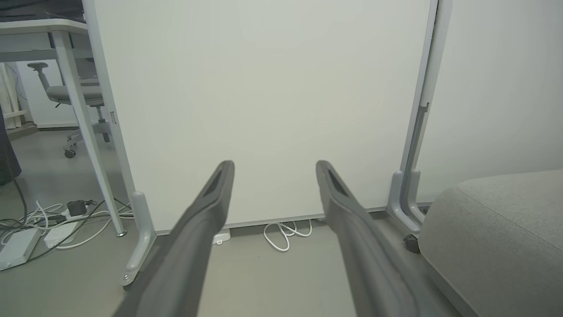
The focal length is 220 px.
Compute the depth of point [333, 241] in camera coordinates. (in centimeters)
That's 83 cm.

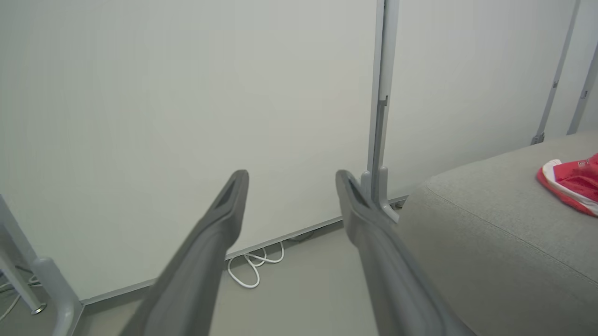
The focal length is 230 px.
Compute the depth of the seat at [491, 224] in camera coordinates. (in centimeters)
That's 40 cm.

